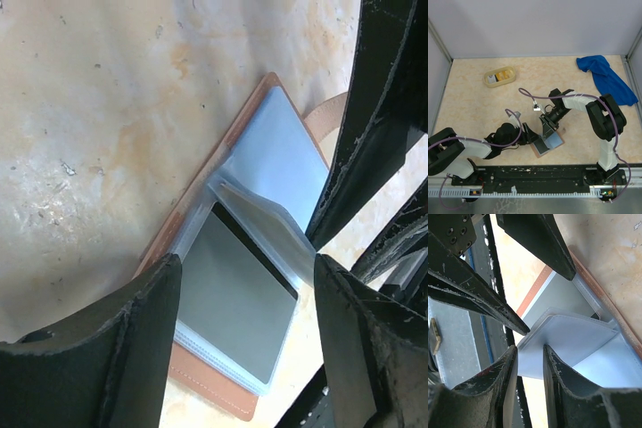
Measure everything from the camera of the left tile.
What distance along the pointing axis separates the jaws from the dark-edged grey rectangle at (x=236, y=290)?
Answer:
0.6 in
